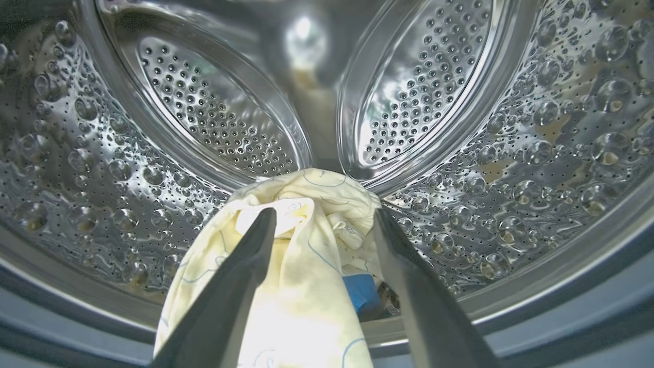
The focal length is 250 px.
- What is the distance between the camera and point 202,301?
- 6.4 cm
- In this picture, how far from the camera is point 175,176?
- 35.7 cm
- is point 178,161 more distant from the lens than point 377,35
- yes
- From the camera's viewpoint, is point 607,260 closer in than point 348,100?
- yes
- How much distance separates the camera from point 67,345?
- 13.3 cm
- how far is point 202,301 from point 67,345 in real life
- 14.5 cm
